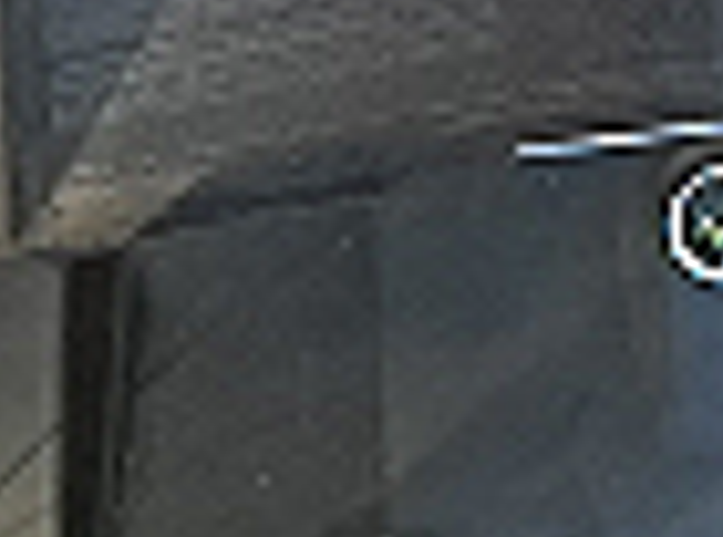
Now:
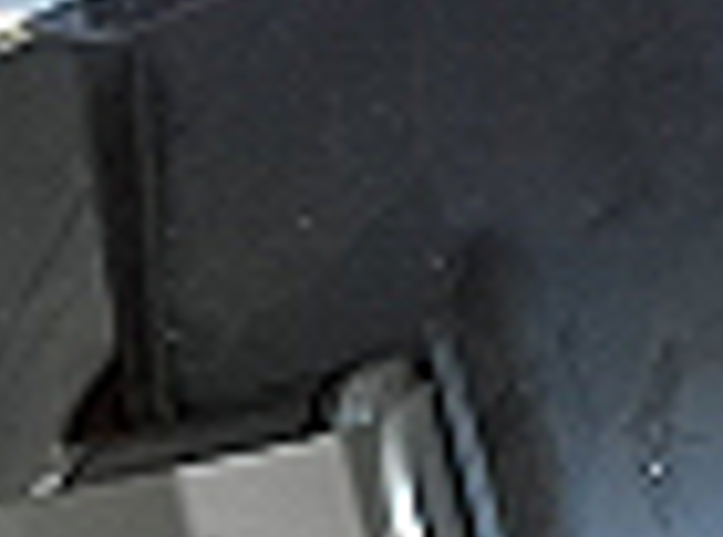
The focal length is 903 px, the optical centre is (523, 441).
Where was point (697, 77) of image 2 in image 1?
[649, 438]
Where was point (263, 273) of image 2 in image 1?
[214, 522]
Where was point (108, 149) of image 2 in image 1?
[80, 375]
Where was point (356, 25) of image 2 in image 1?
[340, 297]
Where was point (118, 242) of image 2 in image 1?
[75, 470]
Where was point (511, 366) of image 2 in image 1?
out of view
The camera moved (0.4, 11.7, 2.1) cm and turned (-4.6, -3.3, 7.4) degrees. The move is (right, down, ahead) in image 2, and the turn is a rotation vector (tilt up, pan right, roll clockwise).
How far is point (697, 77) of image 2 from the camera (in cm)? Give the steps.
Same point in image 1: (649, 438)
Lens distortion: small
Corrected for the turn = (649, 438) rotated by (4.6, 3.3, -7.4) degrees = (697, 345)
Shift in y = 345 - 77 = 268 px
Pixels from centre = 345 - 441 = -96 px
Depth = (focal length × move down - pixels from centre × move ahead) / shift = (903 × 11.7 - (-96) × 2.1) / 268 = (10565.1 - (-201.6)) / 268 = 10766.7 / 268 = 40.2 cm
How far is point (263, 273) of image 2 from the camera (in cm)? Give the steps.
Same point in image 1: (214, 522)
Lens distortion: small
Corrected for the turn = (214, 522) rotated by (4.6, 3.3, -7.4) degrees = (280, 484)
Shift in y = 484 - 273 = 211 px
Pixels from centre = 484 - 441 = 43 px
Depth = (focal length × move down - pixels from centre × move ahead) / shift = (903 × 11.7 - 43 × 2.1) / 211 = (10565.1 - 90.3) / 211 = 10474.8 / 211 = 49.6 cm
